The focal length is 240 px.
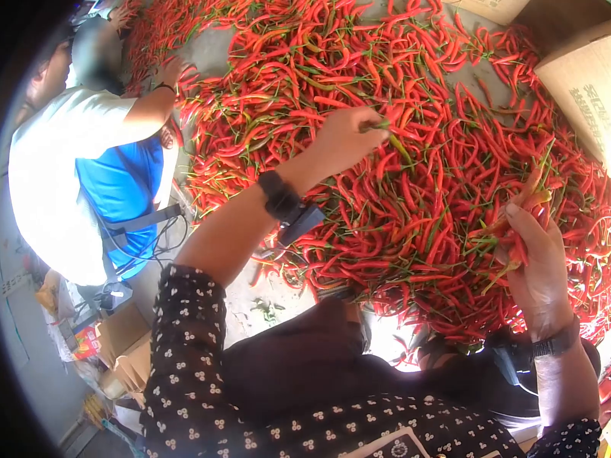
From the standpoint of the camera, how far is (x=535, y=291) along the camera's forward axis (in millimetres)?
119

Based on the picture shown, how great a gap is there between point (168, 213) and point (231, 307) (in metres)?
0.312

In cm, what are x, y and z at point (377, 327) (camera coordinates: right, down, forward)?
(16.5, 23.4, 50.0)

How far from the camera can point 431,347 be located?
0.443m

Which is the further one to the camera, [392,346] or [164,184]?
[164,184]

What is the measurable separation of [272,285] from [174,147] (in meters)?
0.465

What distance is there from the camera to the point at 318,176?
0.268 meters

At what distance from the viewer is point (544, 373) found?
0.103m

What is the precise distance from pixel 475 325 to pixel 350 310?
255mm

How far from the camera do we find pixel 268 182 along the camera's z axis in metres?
0.259

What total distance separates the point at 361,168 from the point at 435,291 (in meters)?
0.260

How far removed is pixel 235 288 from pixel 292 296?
6.66 inches

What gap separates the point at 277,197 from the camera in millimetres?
258

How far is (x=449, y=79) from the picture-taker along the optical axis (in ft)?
1.061

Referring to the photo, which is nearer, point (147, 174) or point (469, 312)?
point (469, 312)

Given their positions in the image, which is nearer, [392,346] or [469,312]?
[469,312]

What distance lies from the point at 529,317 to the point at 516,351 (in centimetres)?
3.7

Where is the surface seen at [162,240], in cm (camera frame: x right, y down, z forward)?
(-41.2, 2.5, 57.9)

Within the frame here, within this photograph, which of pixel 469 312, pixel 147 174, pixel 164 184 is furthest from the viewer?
pixel 164 184

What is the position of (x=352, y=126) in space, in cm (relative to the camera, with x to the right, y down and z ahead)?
(5.2, -12.4, 26.0)

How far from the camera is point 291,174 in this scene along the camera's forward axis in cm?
26.5

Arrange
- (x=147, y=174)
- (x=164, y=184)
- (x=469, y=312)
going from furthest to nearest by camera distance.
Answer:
(x=164, y=184)
(x=147, y=174)
(x=469, y=312)

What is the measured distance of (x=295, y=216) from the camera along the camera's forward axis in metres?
0.291
